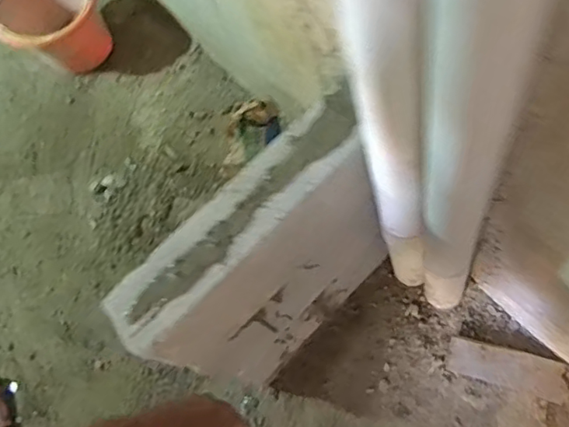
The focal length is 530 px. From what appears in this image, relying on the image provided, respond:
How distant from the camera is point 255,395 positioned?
4.158 feet

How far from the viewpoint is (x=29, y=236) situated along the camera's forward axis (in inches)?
61.64

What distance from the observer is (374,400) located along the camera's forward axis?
1200 mm

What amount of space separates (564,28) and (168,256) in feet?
1.86

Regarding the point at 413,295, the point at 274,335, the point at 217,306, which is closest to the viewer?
the point at 217,306

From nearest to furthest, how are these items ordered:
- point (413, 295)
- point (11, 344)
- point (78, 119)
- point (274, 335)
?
point (274, 335) < point (413, 295) < point (11, 344) < point (78, 119)

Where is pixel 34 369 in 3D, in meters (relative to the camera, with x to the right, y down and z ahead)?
(-0.572, 0.367, 1.433)

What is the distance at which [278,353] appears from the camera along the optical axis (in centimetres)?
118.4

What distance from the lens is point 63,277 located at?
4.935 feet

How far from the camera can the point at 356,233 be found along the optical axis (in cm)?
101.3

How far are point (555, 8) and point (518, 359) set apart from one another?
3.228 feet

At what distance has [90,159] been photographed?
1.61 metres

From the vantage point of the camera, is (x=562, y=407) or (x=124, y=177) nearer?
(x=562, y=407)

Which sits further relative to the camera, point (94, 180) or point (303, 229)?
point (94, 180)

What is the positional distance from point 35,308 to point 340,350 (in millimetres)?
780

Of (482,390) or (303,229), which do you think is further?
(482,390)

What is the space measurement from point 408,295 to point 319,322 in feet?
0.72

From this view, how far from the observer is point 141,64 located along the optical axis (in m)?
1.69

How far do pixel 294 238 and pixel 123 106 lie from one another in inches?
40.06

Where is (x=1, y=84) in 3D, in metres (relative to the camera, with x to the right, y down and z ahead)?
(-0.846, -0.405, 1.826)

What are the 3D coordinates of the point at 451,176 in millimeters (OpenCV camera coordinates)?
(191, -41, 576)

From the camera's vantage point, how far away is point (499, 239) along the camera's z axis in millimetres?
901

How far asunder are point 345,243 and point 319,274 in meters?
0.08
